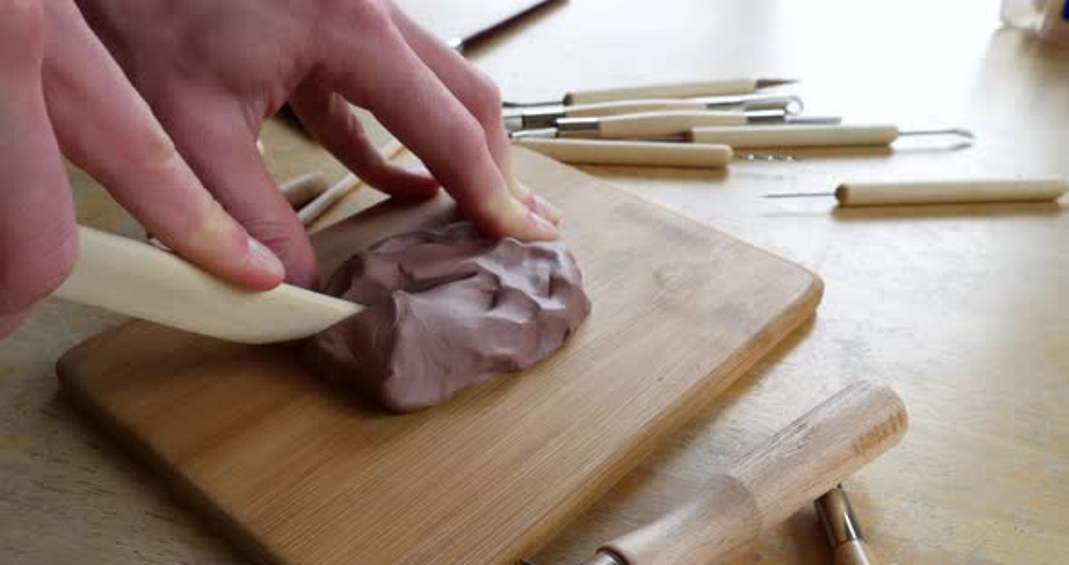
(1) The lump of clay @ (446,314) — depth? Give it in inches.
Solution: 17.6 inches
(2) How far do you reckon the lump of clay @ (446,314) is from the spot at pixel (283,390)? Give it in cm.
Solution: 5.6 centimetres
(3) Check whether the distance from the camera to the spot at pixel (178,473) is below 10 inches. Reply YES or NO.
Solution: NO
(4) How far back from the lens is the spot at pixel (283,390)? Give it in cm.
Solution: 44.7 centimetres
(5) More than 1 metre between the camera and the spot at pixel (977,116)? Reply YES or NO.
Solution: NO
